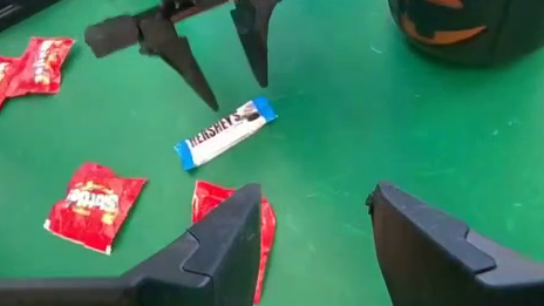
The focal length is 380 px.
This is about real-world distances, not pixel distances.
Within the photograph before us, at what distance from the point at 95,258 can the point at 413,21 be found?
326mm

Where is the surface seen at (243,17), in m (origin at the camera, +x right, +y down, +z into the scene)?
(-0.024, -0.114, 0.315)

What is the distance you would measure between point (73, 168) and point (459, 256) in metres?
0.394

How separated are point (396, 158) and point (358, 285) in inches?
3.94

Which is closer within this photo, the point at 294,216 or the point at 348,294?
the point at 348,294

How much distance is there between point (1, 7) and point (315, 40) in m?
0.492

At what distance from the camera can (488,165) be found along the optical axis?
27.4 cm

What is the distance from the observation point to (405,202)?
3.49 inches

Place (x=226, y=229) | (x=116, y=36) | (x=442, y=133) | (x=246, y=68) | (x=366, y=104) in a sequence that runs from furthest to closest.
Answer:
1. (x=246, y=68)
2. (x=366, y=104)
3. (x=442, y=133)
4. (x=116, y=36)
5. (x=226, y=229)

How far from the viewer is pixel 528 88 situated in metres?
0.292

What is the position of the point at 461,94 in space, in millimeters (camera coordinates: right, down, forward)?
(157, -48, 307)

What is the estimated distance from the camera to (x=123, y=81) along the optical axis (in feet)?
1.405

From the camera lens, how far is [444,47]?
29.3 centimetres

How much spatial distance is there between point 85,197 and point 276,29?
250mm

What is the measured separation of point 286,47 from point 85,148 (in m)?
0.231

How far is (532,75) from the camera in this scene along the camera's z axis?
296 mm

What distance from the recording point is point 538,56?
0.302 meters

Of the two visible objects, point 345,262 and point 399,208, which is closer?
point 399,208

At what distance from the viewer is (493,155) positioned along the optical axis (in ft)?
0.907

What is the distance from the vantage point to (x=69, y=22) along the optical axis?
0.518m

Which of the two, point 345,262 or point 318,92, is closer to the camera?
point 345,262

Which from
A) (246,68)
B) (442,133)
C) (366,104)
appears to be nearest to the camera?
(442,133)

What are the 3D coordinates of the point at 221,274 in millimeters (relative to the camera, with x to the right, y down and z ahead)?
(-8, 20, 64)
